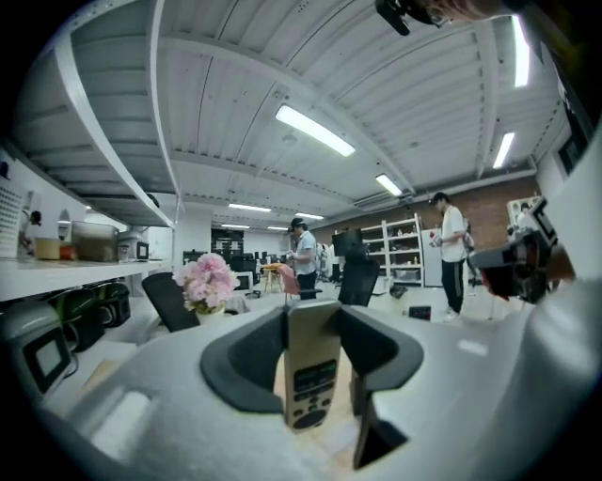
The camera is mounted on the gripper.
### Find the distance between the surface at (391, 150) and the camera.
Roughly 2.195 m from the viewpoint.

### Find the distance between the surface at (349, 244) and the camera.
Roughly 3.919 m from the viewpoint.

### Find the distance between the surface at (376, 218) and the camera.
Roughly 4.697 m from the viewpoint.

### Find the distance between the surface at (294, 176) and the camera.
Roughly 3.135 m from the viewpoint.

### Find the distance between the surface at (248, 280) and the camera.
Roughly 1.517 m from the viewpoint.

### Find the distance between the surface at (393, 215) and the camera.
Roughly 4.280 m from the viewpoint.

